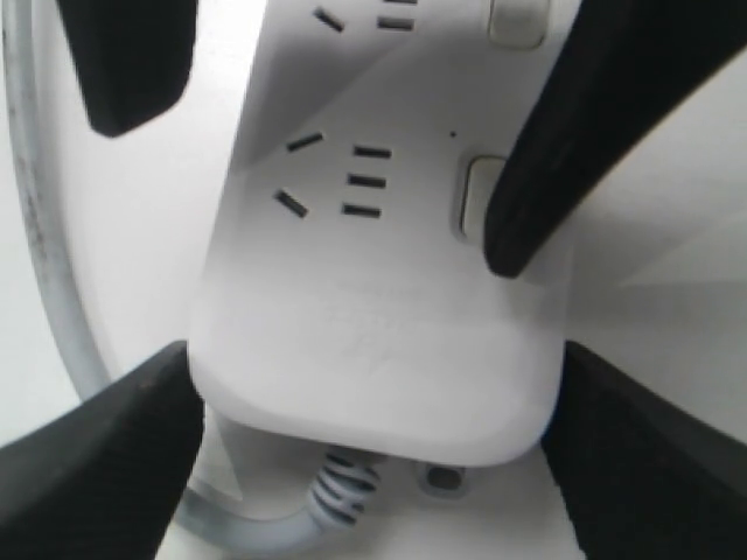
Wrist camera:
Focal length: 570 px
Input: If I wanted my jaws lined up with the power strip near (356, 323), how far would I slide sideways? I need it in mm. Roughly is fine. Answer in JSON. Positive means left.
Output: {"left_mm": 4}
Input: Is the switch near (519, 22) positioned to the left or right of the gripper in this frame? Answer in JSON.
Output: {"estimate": "right"}
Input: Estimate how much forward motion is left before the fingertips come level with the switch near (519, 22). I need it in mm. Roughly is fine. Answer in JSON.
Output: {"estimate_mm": 23}
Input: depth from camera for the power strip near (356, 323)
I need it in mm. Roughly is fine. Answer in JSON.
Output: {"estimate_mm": 103}
